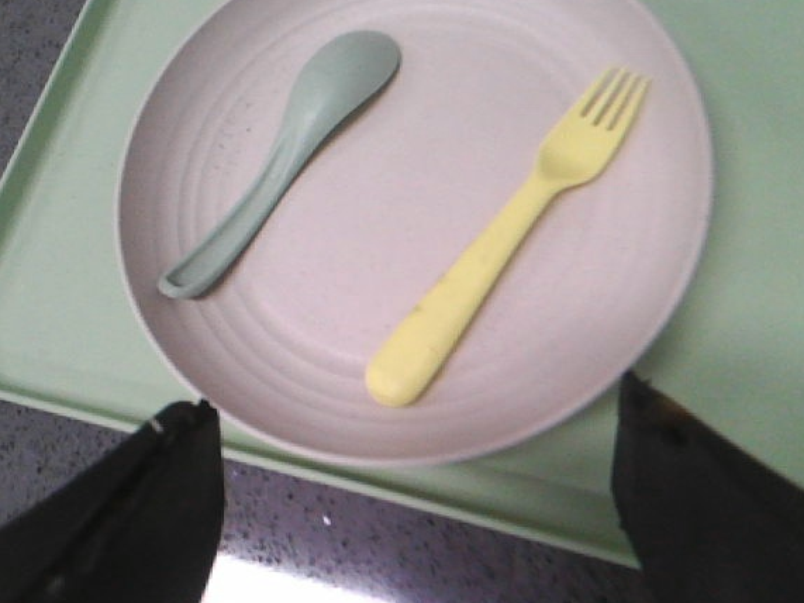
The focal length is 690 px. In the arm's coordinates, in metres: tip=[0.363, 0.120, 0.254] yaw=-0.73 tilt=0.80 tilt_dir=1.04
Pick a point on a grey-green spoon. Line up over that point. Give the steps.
Grey-green spoon: pixel (349, 69)
Where the gripper would land: (497, 508)
Offset right in the image ≈ -0.048 m
Offset up in the image ≈ 0.175 m
Image right, in the arm's axes = (cos(yaw), sin(yaw)) = (cos(-0.73), sin(-0.73)) = (0.745, -0.667)
Image up, in the arm's axes = (-sin(yaw), cos(yaw)) = (0.667, 0.745)
Move = offset right * image right + offset up * image up = -0.048 * (0.745, -0.667) + 0.175 * (0.667, 0.745) = (0.081, 0.162) m
Target = tip + move = (0.363, 0.120) + (0.081, 0.162) = (0.444, 0.282) m
Distance to move = sqrt(0.081^2 + 0.162^2) = 0.181 m
Already lined up (within 0.02 m)? 0.181 >= 0.02, so no
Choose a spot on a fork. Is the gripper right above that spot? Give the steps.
Fork: pixel (583, 140)
Where the gripper would land: (497, 508)
Offset right in the image ≈ 0.044 m
Offset up in the image ≈ 0.134 m
Image right, in the arm's axes = (cos(yaw), sin(yaw)) = (cos(-0.73), sin(-0.73)) = (0.745, -0.667)
Image up, in the arm's axes = (-sin(yaw), cos(yaw)) = (0.667, 0.745)
Move = offset right * image right + offset up * image up = 0.044 * (0.745, -0.667) + 0.134 * (0.667, 0.745) = (0.122, 0.070) m
Target = tip + move = (0.363, 0.120) + (0.122, 0.070) = (0.485, 0.190) m
Distance to move = sqrt(0.122^2 + 0.070^2) = 0.141 m
Lined up (within 0.02 m)? 0.141 >= 0.02, so no
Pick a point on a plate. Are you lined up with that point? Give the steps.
Plate: pixel (506, 23)
Where the gripper would land: (497, 508)
Offset right in the image ≈ 0.019 m
Offset up in the image ≈ 0.197 m
Image right, in the arm's axes = (cos(yaw), sin(yaw)) = (cos(-0.73), sin(-0.73)) = (0.745, -0.667)
Image up, in the arm's axes = (-sin(yaw), cos(yaw)) = (0.667, 0.745)
Move = offset right * image right + offset up * image up = 0.019 * (0.745, -0.667) + 0.197 * (0.667, 0.745) = (0.146, 0.134) m
Target = tip + move = (0.363, 0.120) + (0.146, 0.134) = (0.509, 0.254) m
Distance to move = sqrt(0.146^2 + 0.134^2) = 0.198 m
Lined up (within 0.02 m)? 0.198 >= 0.02, so no
